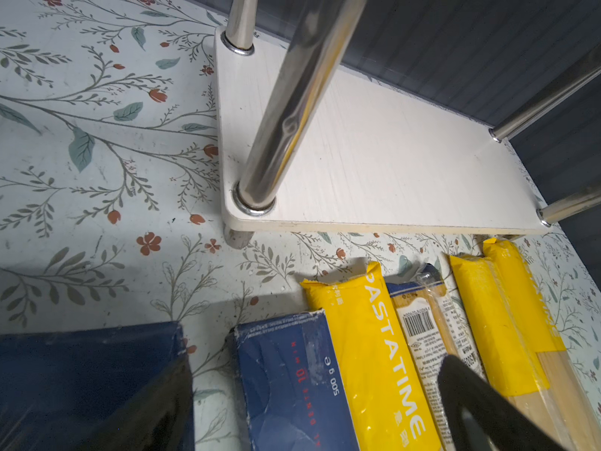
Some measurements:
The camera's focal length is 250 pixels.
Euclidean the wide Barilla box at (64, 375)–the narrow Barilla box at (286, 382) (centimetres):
10.9
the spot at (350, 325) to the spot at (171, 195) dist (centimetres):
18.5
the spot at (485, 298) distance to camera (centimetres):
30.1
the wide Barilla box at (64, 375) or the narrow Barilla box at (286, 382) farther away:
narrow Barilla box
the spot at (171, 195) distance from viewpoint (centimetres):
22.5
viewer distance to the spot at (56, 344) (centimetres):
10.6
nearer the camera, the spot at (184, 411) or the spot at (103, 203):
spot at (184, 411)
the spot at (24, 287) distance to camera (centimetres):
16.5
